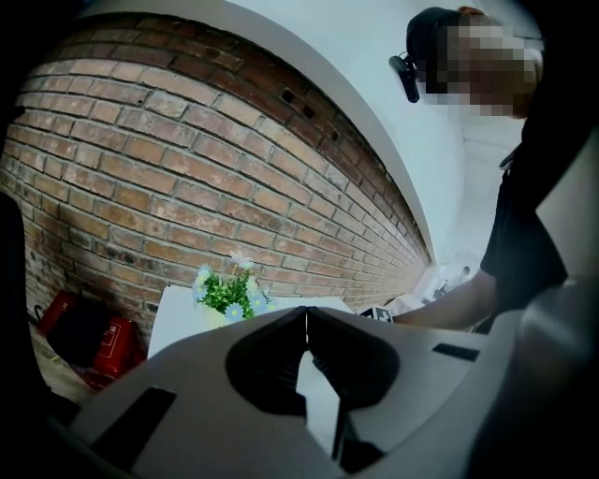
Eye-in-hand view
- I'm trying to figure out if the spot at pixel 316,246 or the spot at pixel 306,369 is closer to the camera. Which?
(A) the spot at pixel 306,369
(B) the spot at pixel 316,246
- A
- Determine the distance from the spot at pixel 321,292 to the spot at pixel 316,246.
(A) 28.5 cm
(B) 42.0 cm
(C) 19.3 cm
- A
- How far is the spot at pixel 202,122 from me, looking through this camera?
(A) 6.5 cm
(B) 23.5 cm
(C) 12.4 cm
- B
- Is the spot at pixel 231,180 or is the spot at pixel 321,292 the farther one from the camera?
(A) the spot at pixel 321,292
(B) the spot at pixel 231,180
- A
